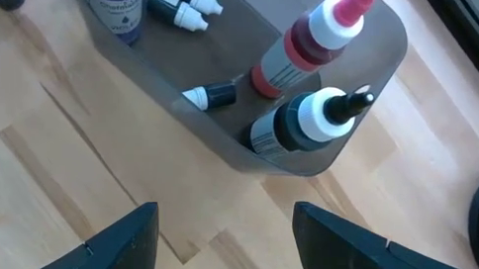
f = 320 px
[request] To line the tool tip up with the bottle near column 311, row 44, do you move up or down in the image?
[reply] up
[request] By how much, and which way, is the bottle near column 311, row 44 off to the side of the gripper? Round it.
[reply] right by 2 inches
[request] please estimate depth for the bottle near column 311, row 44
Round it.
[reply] roughly 8 inches
